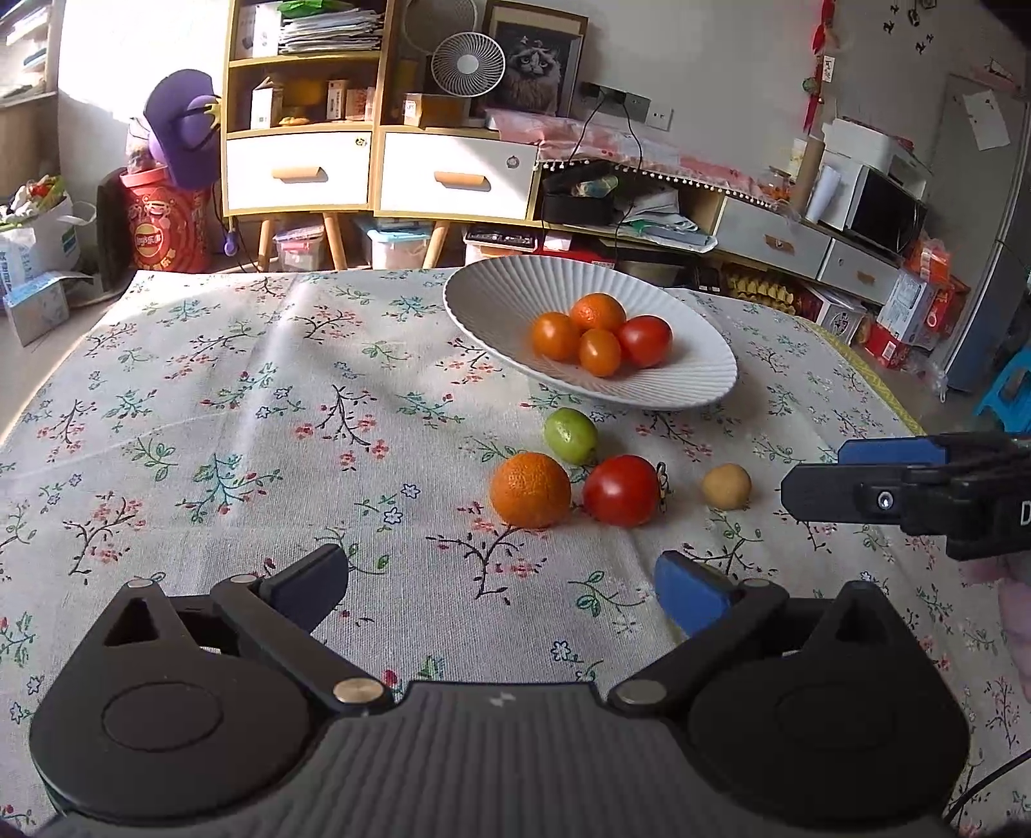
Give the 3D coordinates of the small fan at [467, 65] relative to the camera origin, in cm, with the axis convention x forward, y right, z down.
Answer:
(88.2, -7.9, -89.3)
